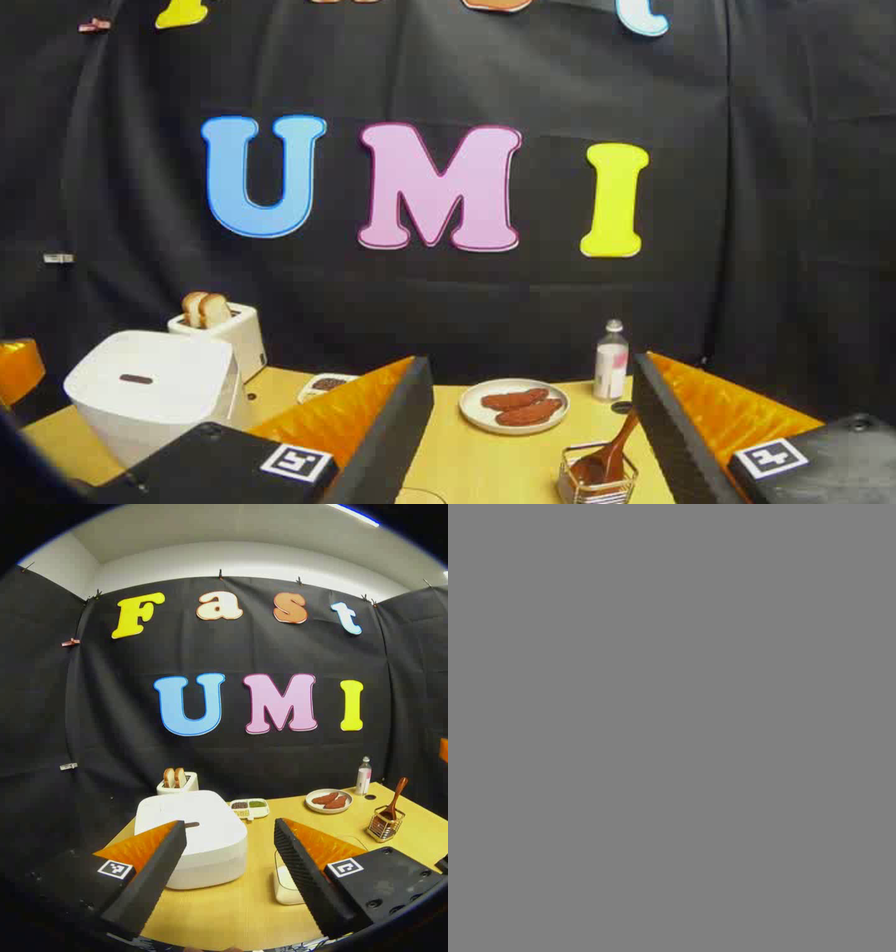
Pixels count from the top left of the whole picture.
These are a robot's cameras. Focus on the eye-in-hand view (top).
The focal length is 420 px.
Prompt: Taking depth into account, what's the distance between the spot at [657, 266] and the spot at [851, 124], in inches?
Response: 25.6 inches

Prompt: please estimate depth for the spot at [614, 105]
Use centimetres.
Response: 89.6 centimetres

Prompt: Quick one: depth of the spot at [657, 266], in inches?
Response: 37.9 inches

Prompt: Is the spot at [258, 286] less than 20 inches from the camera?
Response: no

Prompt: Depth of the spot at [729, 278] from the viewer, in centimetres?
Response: 95.2 centimetres

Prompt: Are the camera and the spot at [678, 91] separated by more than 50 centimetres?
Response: yes

